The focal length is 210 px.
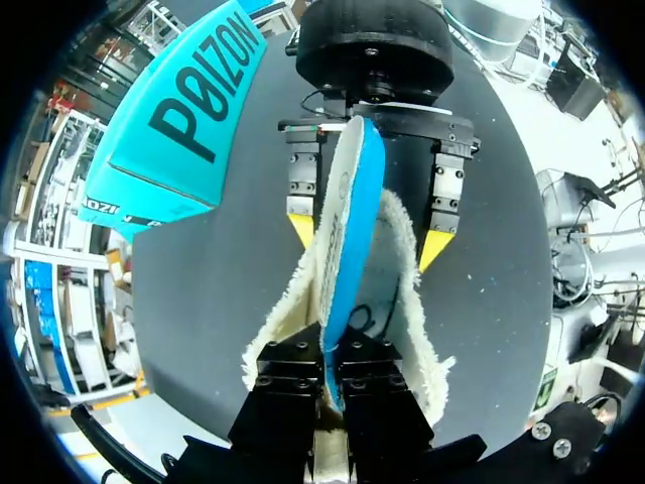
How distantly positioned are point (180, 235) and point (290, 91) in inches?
10.11

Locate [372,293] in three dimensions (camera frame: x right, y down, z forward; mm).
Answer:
(34, 36, 162)

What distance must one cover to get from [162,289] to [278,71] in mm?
399

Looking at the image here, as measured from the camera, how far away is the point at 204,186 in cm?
20.8

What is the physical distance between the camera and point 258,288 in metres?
0.207

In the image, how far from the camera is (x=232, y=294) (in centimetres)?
21.6

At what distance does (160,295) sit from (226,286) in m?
0.165

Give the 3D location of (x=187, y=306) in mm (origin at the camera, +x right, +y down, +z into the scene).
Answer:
(-191, 79, 237)

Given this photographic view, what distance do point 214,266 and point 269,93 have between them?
25.5 cm

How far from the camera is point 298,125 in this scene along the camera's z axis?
130mm

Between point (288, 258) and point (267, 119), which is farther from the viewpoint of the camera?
point (267, 119)

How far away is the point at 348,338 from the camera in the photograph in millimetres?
94

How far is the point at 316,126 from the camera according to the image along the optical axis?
12.7cm

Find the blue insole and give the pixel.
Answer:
[348,232]

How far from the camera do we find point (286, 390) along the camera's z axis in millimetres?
64

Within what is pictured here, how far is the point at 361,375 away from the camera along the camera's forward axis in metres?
0.074

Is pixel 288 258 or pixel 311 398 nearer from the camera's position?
pixel 311 398

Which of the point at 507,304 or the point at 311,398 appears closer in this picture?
the point at 311,398
